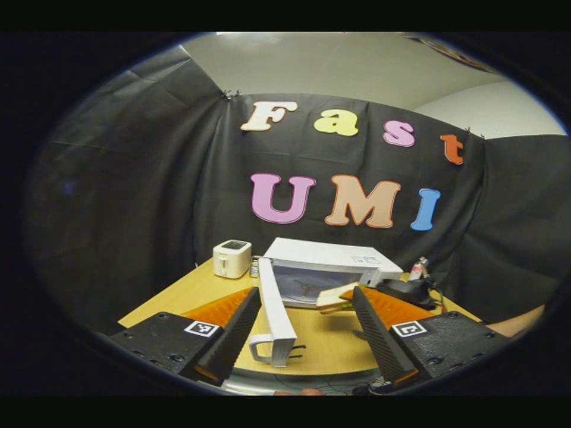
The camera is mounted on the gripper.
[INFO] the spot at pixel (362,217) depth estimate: 84.2 cm
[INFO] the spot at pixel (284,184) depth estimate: 86.1 cm
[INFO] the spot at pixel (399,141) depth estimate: 75.8 cm
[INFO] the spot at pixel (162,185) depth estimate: 71.4 cm
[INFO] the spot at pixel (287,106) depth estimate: 79.1 cm
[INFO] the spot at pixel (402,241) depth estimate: 80.8 cm
